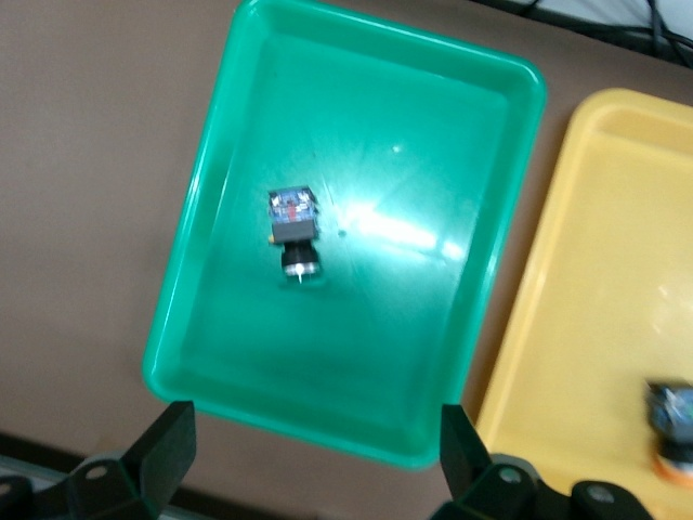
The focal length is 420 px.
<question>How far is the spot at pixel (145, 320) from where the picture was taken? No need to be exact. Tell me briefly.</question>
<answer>Around 36cm.</answer>
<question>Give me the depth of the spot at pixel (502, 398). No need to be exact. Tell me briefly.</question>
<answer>The depth is 33cm.</answer>
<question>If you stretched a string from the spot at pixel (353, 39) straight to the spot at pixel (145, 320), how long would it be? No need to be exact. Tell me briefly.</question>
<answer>Somewhere around 29cm.</answer>
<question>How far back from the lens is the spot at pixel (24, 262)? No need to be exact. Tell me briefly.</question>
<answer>The camera is 36cm from the spot at pixel (24, 262).</answer>
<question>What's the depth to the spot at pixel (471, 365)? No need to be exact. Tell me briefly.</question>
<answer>35cm.</answer>
